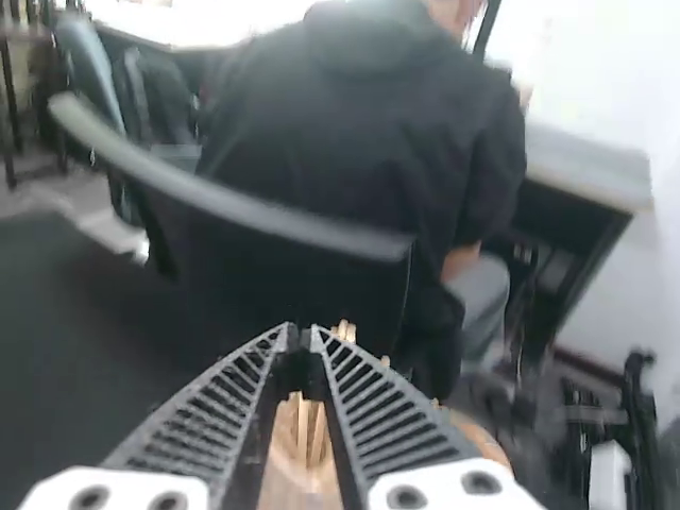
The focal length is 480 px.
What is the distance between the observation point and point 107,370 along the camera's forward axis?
0.43 meters

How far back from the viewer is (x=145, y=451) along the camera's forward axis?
0.266 ft

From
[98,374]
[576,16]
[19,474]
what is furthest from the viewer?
[576,16]

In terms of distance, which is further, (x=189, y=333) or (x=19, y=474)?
(x=189, y=333)

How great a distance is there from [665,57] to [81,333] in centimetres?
132.5

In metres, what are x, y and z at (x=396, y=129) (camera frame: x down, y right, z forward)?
(-0.124, 0.044, 0.469)

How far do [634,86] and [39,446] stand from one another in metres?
1.37

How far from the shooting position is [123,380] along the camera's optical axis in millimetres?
428

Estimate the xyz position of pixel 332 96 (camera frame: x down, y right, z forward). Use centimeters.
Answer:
(-15.6, -1.9, 47.0)

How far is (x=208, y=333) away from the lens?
49.3 cm

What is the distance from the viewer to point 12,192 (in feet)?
5.64

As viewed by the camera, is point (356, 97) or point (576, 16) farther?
point (576, 16)

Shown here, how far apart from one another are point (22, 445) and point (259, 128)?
1.126 feet

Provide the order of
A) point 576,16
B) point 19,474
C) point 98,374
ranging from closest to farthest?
1. point 19,474
2. point 98,374
3. point 576,16

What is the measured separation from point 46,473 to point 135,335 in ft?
0.47

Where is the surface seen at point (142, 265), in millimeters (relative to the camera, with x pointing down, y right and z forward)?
(11, -237, 547)

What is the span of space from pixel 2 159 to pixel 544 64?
75.20 inches

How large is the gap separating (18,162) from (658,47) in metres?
2.16

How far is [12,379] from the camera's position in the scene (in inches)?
15.89

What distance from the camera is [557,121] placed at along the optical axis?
4.211ft

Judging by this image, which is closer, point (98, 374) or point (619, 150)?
point (98, 374)

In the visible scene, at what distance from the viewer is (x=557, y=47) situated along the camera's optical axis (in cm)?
121.9

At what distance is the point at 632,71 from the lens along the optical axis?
1176 mm
